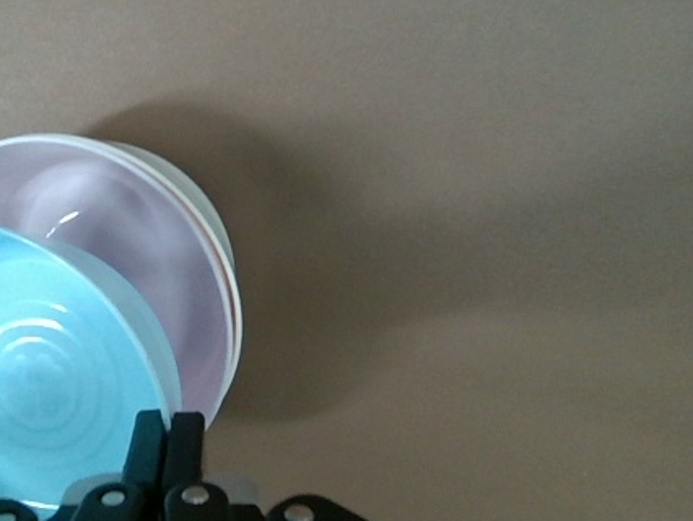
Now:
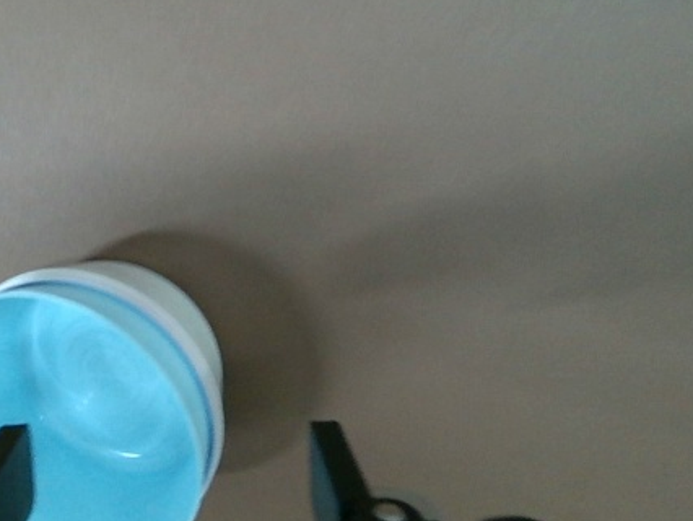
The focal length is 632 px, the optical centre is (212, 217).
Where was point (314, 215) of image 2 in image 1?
[345, 79]
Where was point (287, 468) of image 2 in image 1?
[309, 385]
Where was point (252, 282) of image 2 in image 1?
[271, 164]
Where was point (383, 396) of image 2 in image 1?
[423, 296]
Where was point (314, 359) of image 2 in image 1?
[343, 255]
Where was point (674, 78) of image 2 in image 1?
out of view
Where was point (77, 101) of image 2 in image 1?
out of view
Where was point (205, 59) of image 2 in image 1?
out of view
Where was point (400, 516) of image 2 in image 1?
on the gripper
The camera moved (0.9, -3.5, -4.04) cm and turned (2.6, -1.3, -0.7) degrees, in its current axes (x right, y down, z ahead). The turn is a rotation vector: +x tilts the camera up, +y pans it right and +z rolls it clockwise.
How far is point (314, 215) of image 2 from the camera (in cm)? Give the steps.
Match in image 1: (345, 79)
Lens distortion: small
Without the rotation = (345, 79) rotated by (-2.6, 1.3, 0.7) degrees = (360, 110)
Parallax in y = 110 − 215 = -105 px
Pixels from centre = 110 − 217 = -107 px
Depth = (focal length × move down − pixels from centre × move ahead) ÷ parallax = (632 × (-3.5) − (-107) × (-4.04)) ÷ (-105) = (-2212 − 432.28) ÷ (-105) = -2644.28 ÷ (-105) = 25.2 cm
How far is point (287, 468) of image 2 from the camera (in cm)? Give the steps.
Match in image 1: (309, 385)
Lens distortion: small
Without the rotation = (309, 385) rotated by (-2.6, 1.3, 0.7) degrees = (323, 418)
Parallax in y = 418 − 468 = -50 px
Pixels from centre = 418 − 217 = 201 px
Depth = (focal length × move down − pixels from centre × move ahead) ÷ parallax = (632 × (-3.5) − 201 × (-4.04)) ÷ (-50) = (-2212 − (-812.04)) ÷ (-50) = -1399.96 ÷ (-50) = 28.0 cm
